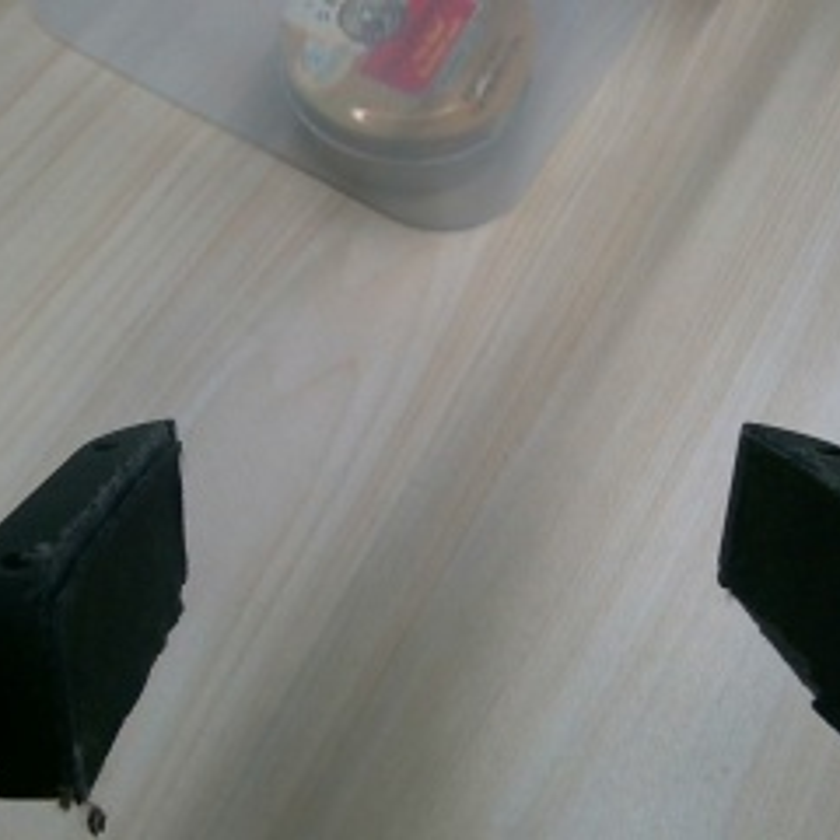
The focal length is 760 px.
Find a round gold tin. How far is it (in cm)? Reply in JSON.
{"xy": [407, 68], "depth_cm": 20.2}
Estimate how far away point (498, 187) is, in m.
0.221
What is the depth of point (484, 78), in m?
0.202
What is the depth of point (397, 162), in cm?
20.7
